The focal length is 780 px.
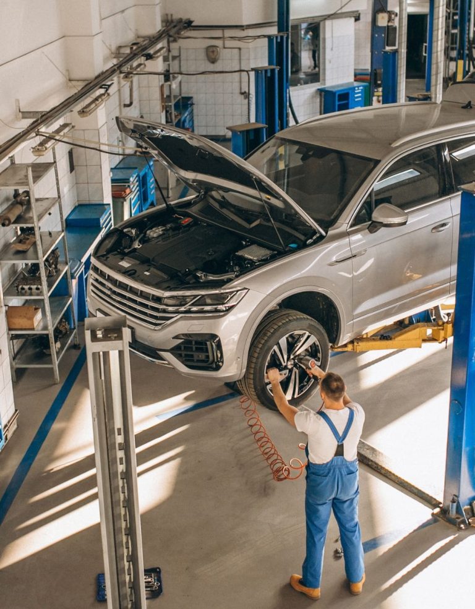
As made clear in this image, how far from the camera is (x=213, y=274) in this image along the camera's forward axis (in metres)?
5.27

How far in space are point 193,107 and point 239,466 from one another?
926 cm

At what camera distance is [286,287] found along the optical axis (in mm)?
5270

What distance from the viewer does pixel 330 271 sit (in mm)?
5418

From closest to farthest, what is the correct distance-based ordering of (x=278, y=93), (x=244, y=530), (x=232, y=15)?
(x=244, y=530) → (x=278, y=93) → (x=232, y=15)

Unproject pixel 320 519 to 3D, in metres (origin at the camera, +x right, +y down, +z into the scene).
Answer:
(0.42, 1.10, 3.97)

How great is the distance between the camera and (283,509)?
4.81m

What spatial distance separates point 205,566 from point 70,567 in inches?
29.9

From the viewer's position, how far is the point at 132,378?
21.3 feet

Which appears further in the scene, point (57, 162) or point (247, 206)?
point (57, 162)

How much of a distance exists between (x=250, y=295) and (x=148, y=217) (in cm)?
156

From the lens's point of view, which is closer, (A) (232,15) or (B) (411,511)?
(B) (411,511)

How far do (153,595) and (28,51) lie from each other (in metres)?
5.05

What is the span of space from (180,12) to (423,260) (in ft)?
28.2

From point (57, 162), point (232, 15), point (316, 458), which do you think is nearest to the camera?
point (316, 458)

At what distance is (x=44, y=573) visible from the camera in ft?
14.2

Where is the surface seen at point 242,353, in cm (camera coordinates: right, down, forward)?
(3, 33, 519)

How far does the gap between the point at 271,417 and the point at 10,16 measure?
401cm

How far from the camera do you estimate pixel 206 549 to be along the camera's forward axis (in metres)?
4.48

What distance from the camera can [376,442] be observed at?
5438 millimetres

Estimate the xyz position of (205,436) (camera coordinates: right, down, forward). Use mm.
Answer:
(-233, 947, 5590)

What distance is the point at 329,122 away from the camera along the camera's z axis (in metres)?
6.65
